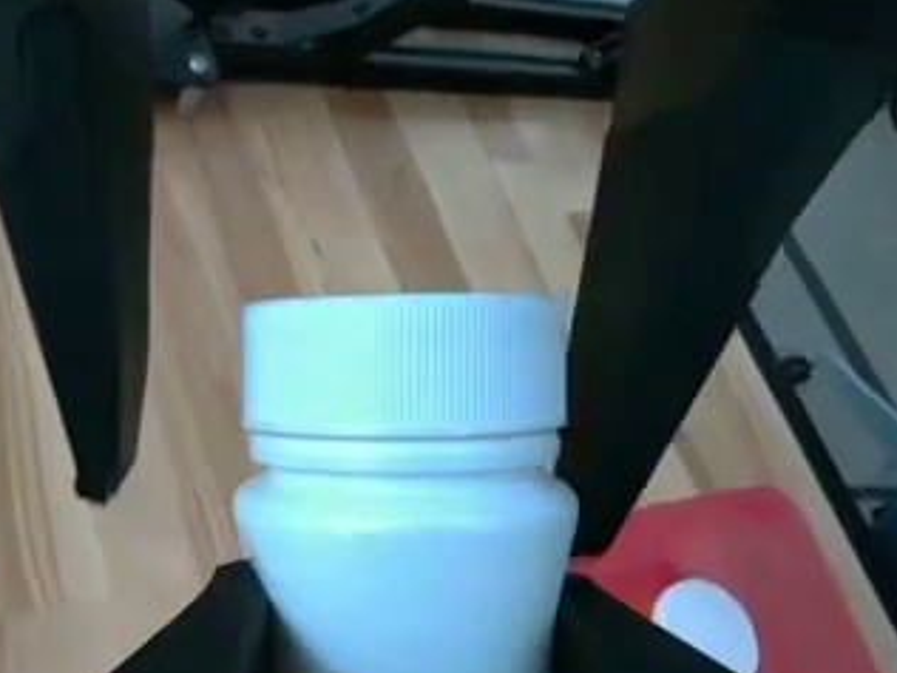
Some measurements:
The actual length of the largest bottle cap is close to 33mm.
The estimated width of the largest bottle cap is 13mm.
